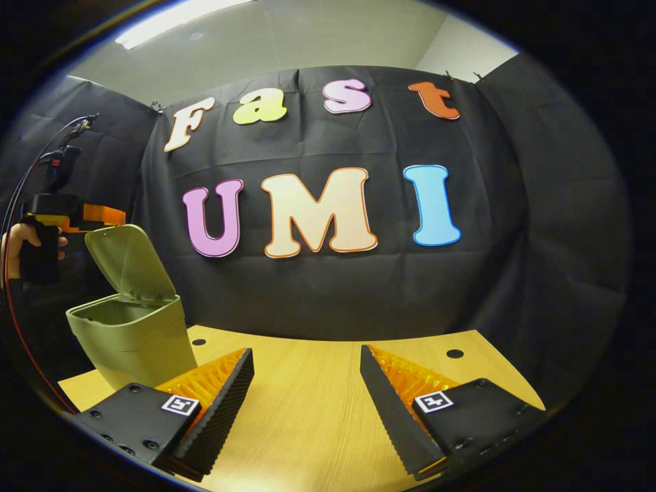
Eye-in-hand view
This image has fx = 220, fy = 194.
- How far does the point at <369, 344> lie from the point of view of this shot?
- 65.4 centimeters
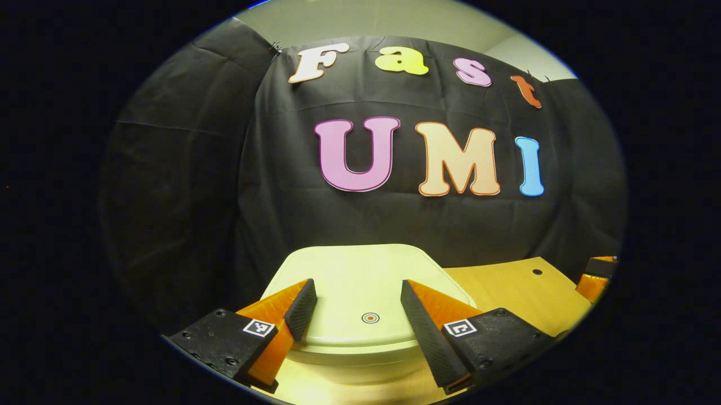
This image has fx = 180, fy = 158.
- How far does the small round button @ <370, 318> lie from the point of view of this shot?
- 11.9 centimeters
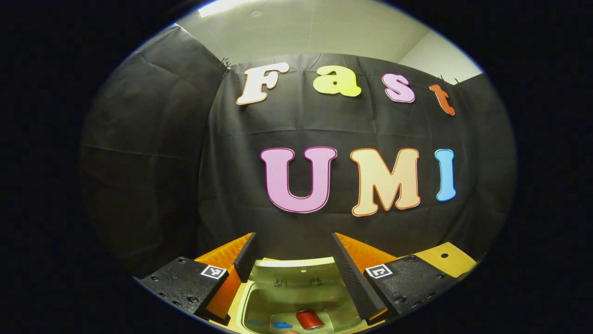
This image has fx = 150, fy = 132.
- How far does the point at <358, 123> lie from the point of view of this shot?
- 54.9 centimeters
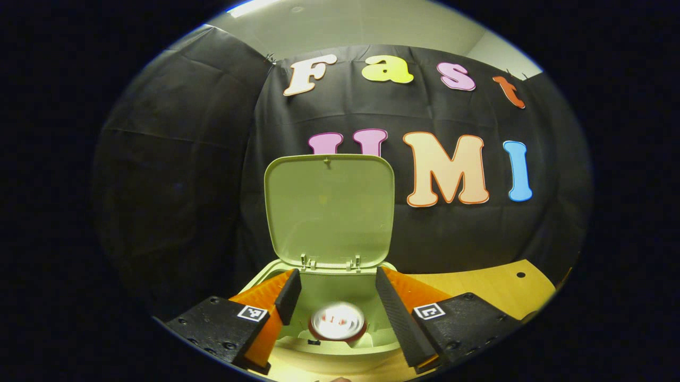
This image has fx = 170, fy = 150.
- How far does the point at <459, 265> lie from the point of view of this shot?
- 53.4 centimeters
